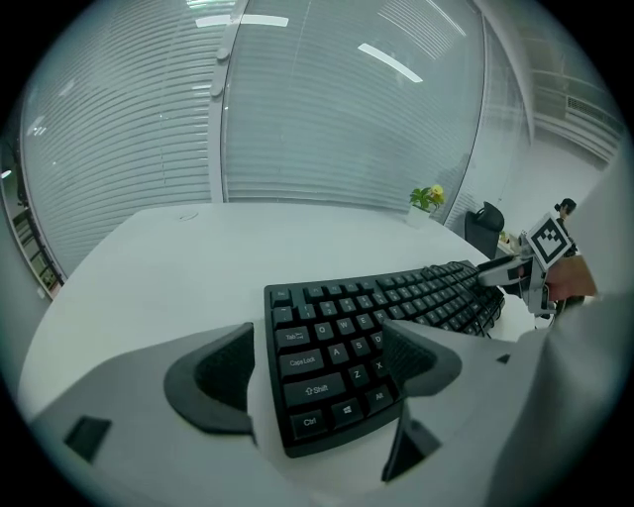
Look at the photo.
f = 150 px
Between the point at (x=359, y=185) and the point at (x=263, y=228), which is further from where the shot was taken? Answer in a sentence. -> The point at (x=359, y=185) is deeper.
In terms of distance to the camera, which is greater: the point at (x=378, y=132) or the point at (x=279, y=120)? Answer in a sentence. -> The point at (x=378, y=132) is further away.
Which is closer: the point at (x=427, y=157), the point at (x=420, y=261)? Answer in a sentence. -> The point at (x=420, y=261) is in front.
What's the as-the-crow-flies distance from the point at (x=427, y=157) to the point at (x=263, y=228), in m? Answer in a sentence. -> That's roughly 0.694 m.
